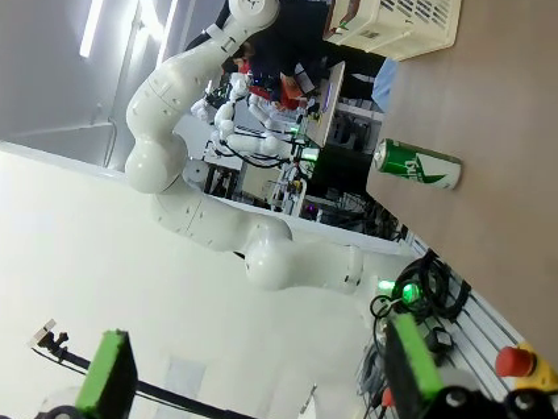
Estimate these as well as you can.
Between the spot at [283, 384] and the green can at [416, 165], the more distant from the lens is the spot at [283, 384].
